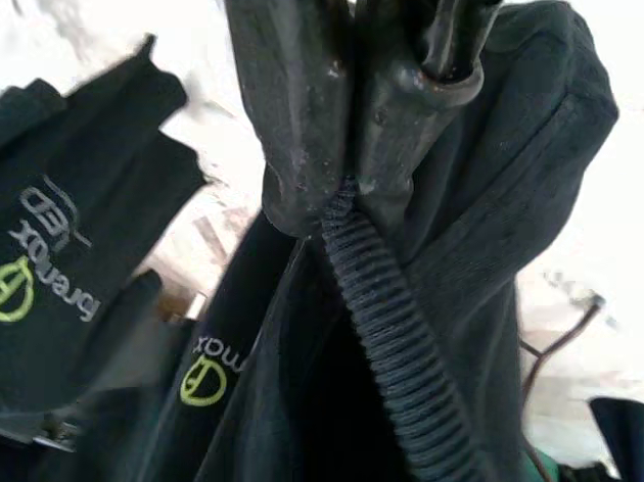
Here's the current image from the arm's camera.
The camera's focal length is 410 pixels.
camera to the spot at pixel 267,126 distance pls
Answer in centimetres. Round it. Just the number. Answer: 6
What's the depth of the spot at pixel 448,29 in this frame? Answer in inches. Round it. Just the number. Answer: 2
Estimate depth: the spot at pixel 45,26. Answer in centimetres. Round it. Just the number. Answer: 88
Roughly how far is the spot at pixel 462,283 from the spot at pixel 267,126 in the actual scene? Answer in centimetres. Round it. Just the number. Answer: 6
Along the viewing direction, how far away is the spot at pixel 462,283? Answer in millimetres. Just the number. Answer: 97
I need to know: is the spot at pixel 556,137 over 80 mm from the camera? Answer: yes
